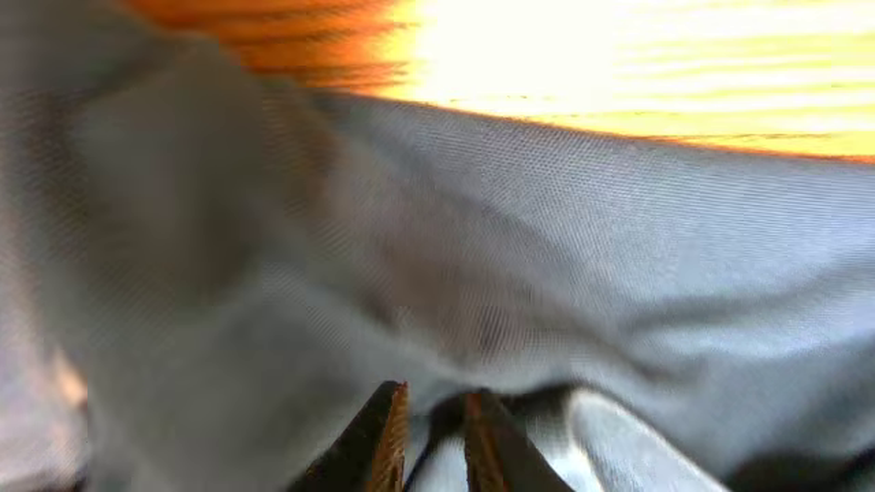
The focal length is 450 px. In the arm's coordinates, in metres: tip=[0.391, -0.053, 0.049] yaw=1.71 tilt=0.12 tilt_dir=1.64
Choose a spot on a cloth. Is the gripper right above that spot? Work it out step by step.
Cloth: pixel (283, 245)
Going straight down, the gripper lands at: (418, 288)
Offset right in the picture ~ -0.039 m
Offset up in the picture ~ 0.015 m
Picture right, in the arm's axes = (cos(yaw), sin(yaw)) = (cos(1.71), sin(1.71)) = (-0.139, 0.990)
Picture up, in the arm's axes = (-sin(yaw), cos(yaw)) = (-0.990, -0.139)
Move = offset right * picture right + offset up * picture up = -0.039 * (-0.139, 0.990) + 0.015 * (-0.990, -0.139) = (-0.009, -0.041) m
Target = tip + move = (0.391, -0.053) + (-0.009, -0.041) = (0.382, -0.094) m
Length of the move = sqrt((-0.009)**2 + (-0.041)**2) = 0.042 m
Lined up (within 0.02 m)? 0.042 >= 0.02, so no
